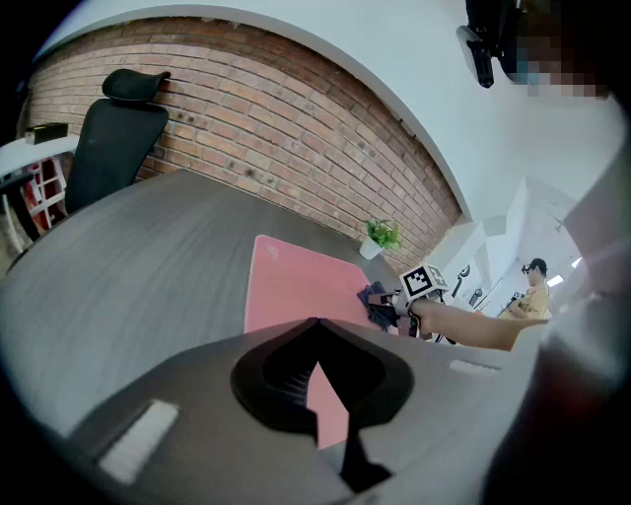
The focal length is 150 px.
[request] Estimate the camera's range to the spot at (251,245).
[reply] 35.2 cm
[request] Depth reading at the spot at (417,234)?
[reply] 100.8 cm
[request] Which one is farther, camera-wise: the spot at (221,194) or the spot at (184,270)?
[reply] the spot at (221,194)
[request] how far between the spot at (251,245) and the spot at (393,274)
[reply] 73.8 cm
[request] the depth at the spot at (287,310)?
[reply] 25.6 cm
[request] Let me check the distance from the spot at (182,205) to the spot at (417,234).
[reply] 132.2 cm
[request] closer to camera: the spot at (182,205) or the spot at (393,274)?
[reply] the spot at (182,205)
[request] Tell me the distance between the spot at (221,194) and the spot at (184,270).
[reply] 38.4 cm
